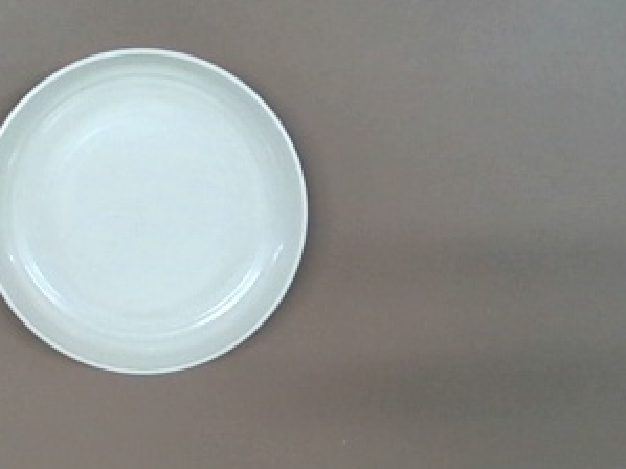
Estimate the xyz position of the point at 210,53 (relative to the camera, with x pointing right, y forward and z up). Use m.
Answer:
(-0.063, 0.493, 0.109)

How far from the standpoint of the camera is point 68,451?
1.718 ft

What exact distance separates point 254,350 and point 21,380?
0.509ft

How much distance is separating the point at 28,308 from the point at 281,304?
6.36 inches

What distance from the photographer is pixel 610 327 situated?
0.571m

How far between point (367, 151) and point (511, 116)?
0.092m

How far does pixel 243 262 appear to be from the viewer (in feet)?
1.685

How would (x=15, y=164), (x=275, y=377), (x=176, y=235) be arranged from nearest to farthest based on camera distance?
(x=15, y=164) < (x=176, y=235) < (x=275, y=377)

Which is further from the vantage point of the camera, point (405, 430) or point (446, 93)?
point (405, 430)

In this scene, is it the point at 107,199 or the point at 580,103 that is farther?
the point at 580,103

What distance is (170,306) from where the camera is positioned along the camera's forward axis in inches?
20.16

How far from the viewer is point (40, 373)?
1.676 feet

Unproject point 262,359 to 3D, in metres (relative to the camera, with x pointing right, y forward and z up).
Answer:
(-0.034, 0.534, -0.082)

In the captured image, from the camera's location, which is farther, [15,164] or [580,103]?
[580,103]

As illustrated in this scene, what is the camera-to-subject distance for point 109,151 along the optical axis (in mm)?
488

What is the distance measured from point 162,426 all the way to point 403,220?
20.8 centimetres

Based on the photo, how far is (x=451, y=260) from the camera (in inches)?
21.38

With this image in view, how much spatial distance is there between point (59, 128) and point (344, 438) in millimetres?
278

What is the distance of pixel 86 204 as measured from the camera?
491 millimetres

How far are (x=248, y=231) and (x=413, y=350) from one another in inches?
5.45

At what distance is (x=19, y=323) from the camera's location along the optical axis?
0.502 metres

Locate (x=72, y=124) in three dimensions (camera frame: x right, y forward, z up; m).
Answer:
(-0.146, 0.480, 0.067)

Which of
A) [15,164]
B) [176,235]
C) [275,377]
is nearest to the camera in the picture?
[15,164]
